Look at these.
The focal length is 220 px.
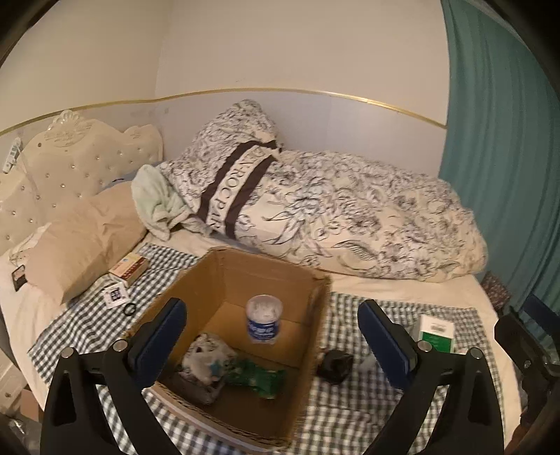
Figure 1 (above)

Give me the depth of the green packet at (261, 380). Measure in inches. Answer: 11.6 inches
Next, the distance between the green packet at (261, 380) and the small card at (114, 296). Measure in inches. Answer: 15.9 inches
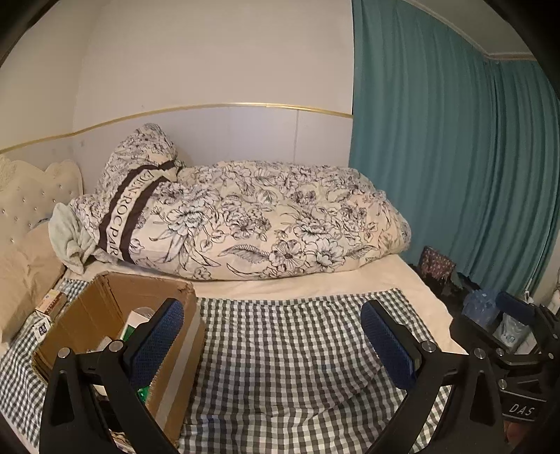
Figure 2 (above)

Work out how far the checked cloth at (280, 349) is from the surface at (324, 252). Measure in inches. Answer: 12.4 inches
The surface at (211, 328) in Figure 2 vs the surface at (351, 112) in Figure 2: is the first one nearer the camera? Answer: yes
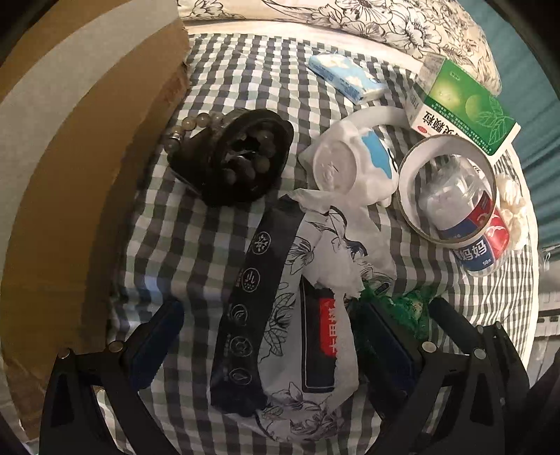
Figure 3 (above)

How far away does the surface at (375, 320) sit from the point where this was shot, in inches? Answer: 3.4 inches
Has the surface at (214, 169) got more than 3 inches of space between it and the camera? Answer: yes
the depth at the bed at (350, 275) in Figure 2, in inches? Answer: 25.0 inches
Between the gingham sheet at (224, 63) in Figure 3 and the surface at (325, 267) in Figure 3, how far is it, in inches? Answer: 8.8 inches
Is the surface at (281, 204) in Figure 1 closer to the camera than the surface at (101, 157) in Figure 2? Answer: yes
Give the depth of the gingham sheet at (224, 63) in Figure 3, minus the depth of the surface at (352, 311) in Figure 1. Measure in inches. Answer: -12.2 inches
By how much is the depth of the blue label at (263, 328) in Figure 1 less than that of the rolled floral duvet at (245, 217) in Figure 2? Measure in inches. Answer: 10.5 inches
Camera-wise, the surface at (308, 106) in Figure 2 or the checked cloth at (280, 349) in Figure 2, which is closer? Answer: the checked cloth at (280, 349) in Figure 2
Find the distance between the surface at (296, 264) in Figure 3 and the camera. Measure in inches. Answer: 3.3 inches
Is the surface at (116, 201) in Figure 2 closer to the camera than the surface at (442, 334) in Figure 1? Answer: no
